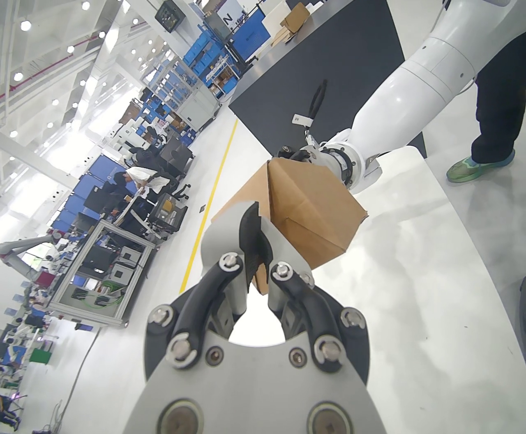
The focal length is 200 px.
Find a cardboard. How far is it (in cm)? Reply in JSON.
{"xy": [302, 198], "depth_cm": 13.4}
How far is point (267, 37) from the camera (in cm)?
478.6
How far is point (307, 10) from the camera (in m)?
0.872
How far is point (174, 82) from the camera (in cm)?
492.2
